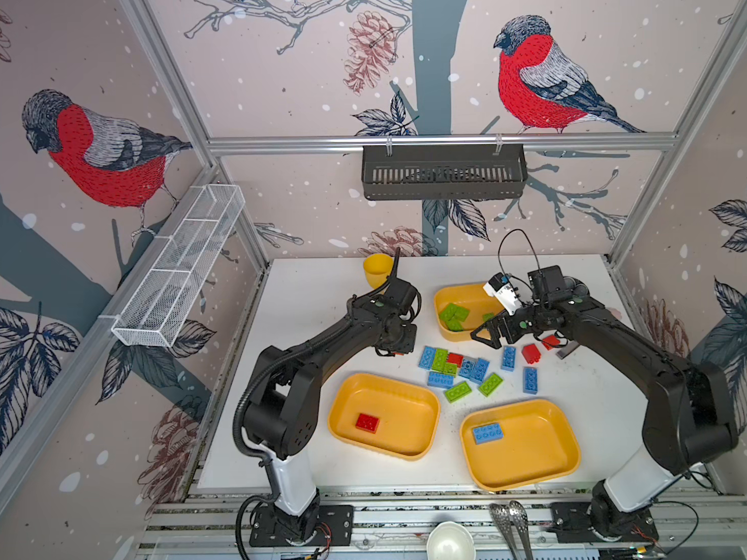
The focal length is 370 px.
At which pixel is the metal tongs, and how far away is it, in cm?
(512, 518), 70.4 cm
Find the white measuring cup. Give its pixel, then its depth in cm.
(452, 551), 70.8 cm
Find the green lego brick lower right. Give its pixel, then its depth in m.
(492, 381), 0.950 m
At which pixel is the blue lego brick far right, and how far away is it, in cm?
(530, 373), 95.6 cm
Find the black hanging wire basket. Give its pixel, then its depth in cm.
(398, 173), 110.3 cm
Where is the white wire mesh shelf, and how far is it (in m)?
(152, 315), 0.712 m
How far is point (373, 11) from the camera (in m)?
0.786
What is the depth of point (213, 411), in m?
0.963
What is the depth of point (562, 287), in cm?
72.4
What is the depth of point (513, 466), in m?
0.825
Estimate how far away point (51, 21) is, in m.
0.693
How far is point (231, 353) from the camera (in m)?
1.084
